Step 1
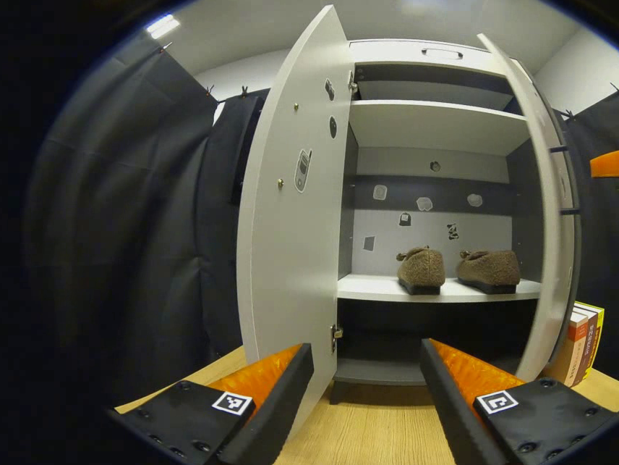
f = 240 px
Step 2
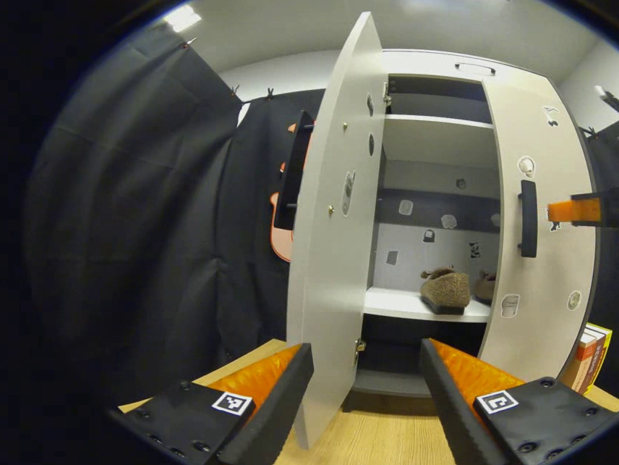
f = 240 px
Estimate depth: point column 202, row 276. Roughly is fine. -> Close to 88 cm.
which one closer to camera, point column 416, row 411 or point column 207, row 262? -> That would be point column 416, row 411.
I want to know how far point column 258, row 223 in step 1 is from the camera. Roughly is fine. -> Its depth is about 17 cm.
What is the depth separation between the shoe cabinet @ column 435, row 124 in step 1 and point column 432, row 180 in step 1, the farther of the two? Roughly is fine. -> 14 cm, approximately.
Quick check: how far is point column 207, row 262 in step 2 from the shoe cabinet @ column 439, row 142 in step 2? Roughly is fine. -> About 95 cm, straight-line.
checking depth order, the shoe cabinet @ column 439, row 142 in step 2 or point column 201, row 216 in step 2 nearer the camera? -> It's the shoe cabinet @ column 439, row 142 in step 2.
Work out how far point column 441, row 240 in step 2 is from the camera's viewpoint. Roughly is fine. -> Close to 59 cm.
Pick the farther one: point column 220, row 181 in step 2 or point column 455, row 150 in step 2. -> The farther one is point column 220, row 181 in step 2.
